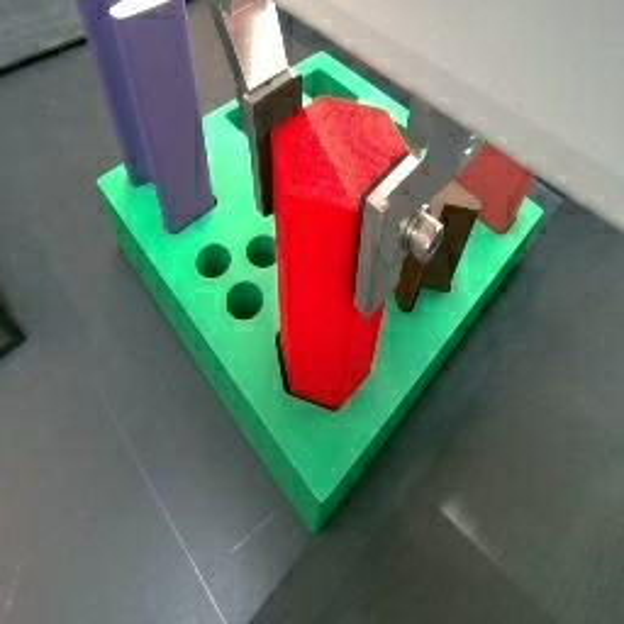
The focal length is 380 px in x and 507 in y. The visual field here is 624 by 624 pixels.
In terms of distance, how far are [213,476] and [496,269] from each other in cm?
20.1

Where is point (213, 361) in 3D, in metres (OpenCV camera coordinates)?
(-0.052, 0.021, 0.215)

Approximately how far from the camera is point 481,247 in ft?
0.83

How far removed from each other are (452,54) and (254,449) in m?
0.20

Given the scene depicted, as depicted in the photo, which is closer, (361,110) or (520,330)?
(361,110)

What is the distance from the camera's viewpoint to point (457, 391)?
0.23m

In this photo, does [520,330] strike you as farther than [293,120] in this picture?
Yes

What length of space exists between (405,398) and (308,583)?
0.09 metres

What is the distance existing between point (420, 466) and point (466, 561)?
5.4cm

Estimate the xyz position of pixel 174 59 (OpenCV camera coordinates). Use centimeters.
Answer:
(-6.7, -9.7, 19.2)

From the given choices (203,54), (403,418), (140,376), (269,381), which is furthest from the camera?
(203,54)

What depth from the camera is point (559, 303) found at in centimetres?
23.5

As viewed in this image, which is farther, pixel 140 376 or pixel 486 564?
pixel 140 376

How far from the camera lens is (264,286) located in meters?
0.23

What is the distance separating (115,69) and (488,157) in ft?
0.76

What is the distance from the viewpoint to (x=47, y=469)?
222mm

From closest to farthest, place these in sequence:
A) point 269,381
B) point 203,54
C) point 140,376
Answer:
point 269,381 < point 140,376 < point 203,54

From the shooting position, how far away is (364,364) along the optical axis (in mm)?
183

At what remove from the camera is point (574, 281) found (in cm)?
24.5

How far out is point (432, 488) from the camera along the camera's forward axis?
18.3 cm

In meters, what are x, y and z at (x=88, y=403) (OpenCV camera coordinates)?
(-0.139, 0.044, 0.243)

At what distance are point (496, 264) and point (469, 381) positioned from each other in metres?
0.06

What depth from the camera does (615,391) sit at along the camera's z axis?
16.5 cm
